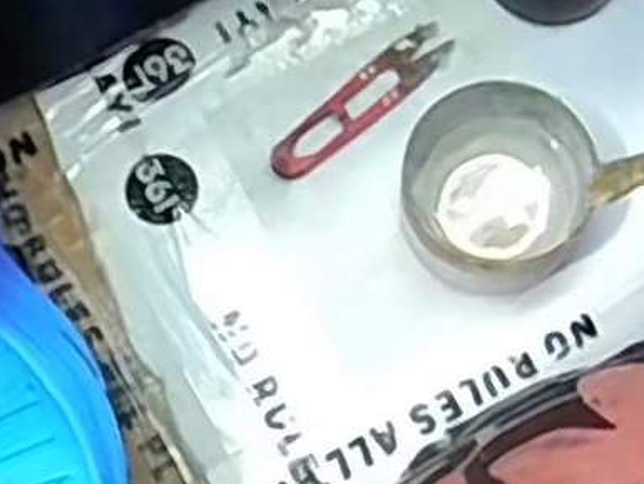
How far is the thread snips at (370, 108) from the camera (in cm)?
53.4
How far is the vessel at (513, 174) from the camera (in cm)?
49.9
